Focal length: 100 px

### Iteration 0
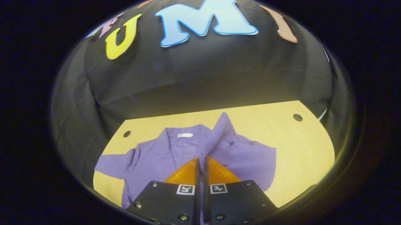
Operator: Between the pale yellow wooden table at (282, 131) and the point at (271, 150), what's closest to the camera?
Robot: point at (271, 150)
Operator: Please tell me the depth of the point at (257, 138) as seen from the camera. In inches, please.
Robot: 11.5
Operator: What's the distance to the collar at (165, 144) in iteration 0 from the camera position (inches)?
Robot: 13.0
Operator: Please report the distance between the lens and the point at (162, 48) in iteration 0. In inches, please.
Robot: 11.6

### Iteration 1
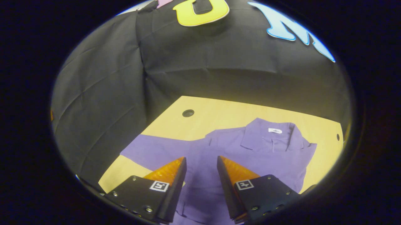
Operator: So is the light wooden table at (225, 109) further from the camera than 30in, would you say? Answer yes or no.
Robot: No

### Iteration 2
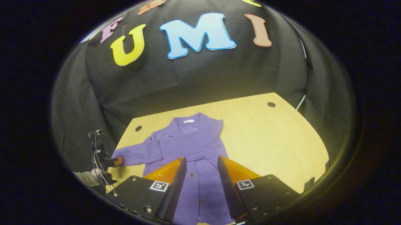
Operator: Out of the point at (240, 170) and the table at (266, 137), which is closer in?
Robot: point at (240, 170)
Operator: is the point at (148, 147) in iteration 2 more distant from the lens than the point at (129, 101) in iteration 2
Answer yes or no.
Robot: No
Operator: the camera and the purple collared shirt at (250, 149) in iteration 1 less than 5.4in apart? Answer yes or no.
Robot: No

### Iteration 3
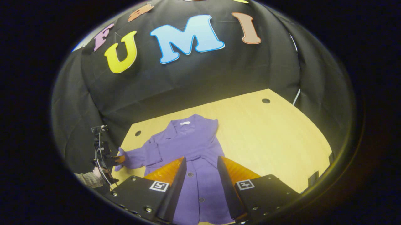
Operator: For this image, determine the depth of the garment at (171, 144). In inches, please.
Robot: 17.2
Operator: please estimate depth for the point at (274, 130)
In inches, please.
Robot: 13.8
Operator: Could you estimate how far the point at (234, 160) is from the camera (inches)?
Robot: 12.1
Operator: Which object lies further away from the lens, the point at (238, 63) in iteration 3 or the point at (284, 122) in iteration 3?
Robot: point at (238, 63) in iteration 3

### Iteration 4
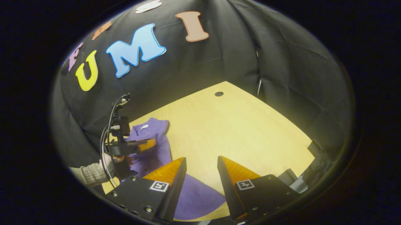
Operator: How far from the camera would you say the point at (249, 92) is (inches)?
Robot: 29.1
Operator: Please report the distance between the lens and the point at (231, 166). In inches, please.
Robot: 4.4

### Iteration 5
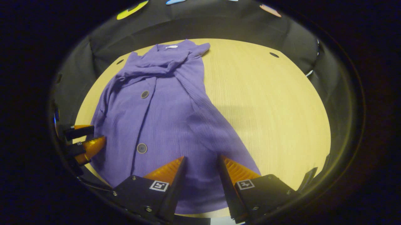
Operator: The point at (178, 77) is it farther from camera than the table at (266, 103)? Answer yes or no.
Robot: Yes
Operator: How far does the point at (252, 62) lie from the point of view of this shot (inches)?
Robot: 10.5
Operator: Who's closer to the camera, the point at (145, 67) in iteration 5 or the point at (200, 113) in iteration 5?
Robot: point at (200, 113) in iteration 5
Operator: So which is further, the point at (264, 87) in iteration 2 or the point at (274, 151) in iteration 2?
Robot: point at (264, 87) in iteration 2
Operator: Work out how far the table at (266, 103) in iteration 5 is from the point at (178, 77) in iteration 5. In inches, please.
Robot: 8.3
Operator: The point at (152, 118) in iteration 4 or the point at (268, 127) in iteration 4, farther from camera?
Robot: point at (152, 118) in iteration 4
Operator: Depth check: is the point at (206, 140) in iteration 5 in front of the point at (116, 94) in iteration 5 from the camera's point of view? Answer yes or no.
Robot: Yes
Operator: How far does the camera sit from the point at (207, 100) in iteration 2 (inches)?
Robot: 25.5
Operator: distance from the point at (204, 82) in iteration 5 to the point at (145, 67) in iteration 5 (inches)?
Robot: 7.0
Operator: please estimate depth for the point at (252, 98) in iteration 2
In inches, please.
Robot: 24.0
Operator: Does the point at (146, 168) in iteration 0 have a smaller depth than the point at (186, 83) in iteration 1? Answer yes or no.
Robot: Yes
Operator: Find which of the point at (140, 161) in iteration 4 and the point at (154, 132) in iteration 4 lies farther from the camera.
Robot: point at (154, 132) in iteration 4
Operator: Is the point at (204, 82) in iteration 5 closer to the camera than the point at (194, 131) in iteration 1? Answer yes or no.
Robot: Yes
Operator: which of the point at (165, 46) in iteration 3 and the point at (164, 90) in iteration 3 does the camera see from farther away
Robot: point at (164, 90) in iteration 3
